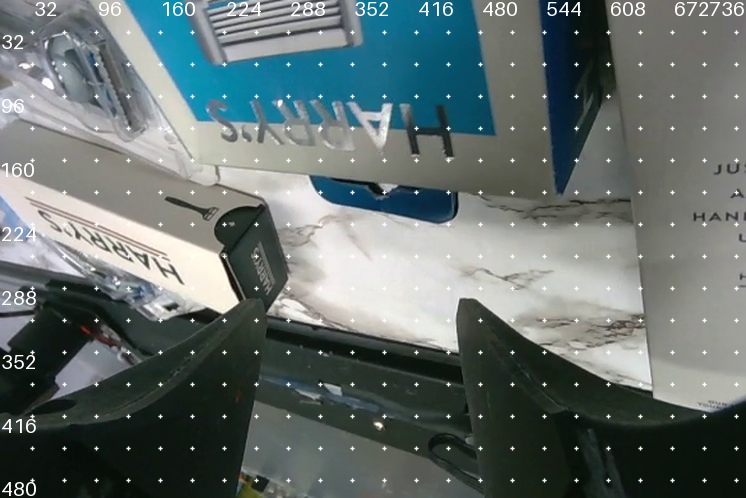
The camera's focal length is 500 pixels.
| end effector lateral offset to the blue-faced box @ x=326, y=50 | 0.005 m to the left |
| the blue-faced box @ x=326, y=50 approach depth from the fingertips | 0.013 m |
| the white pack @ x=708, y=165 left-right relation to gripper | right |
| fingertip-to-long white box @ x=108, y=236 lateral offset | 0.125 m to the left |
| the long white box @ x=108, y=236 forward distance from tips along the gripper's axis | 0.079 m |
